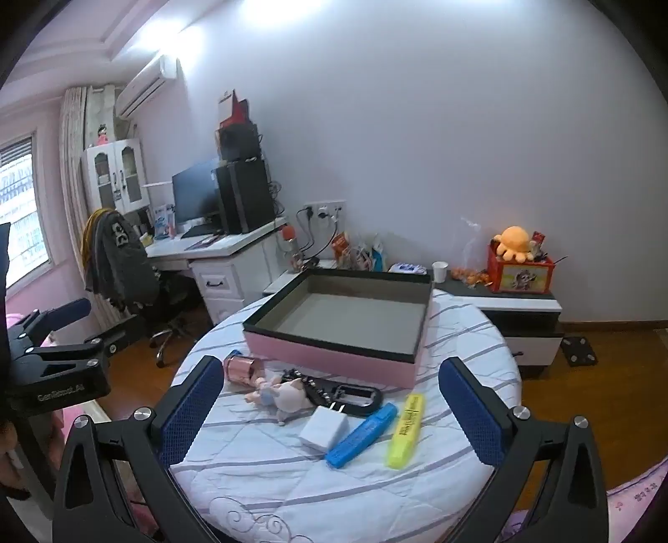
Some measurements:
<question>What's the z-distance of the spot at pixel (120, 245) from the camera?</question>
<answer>102.7 cm</answer>
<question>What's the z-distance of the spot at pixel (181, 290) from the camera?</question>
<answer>149.5 cm</answer>
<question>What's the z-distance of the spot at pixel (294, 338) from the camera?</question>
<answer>37.3 cm</answer>
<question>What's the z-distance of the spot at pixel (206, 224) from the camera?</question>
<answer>162.7 cm</answer>
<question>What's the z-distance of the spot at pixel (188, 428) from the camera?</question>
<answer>7.2 cm</answer>
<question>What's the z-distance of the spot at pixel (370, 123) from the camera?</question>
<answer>110.0 cm</answer>
